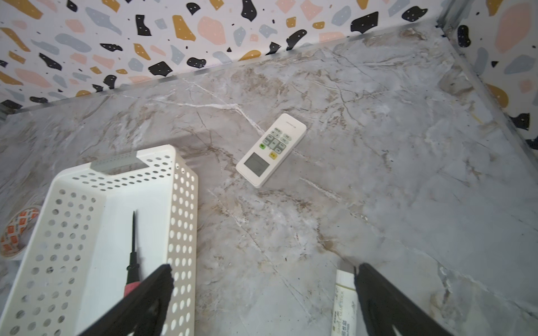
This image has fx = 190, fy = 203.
I need the width of the remote control at pixel (269,151). I need it in centimetres.
Answer: Around 5.5 centimeters
How long would the remote control at pixel (269,151) be if I held it up to a ruler? I need it in centimetres.
Answer: Around 12.8 centimeters
What is the distance between the camera and the screwdriver at pixel (133,278)? I need it in centimetres.
Answer: Around 27.8 centimeters
Estimate the camera's range to the remote control at pixel (269,151). I need it in centimetres.
Answer: Around 31.4 centimeters
